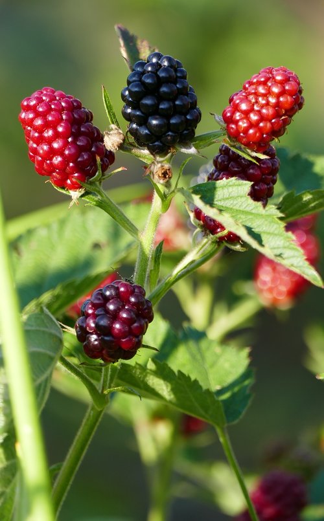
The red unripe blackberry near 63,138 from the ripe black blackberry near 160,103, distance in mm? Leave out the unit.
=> 22
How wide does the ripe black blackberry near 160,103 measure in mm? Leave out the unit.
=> 15
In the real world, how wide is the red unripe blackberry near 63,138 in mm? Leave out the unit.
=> 16
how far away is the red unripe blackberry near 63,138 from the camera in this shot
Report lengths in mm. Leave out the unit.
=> 212
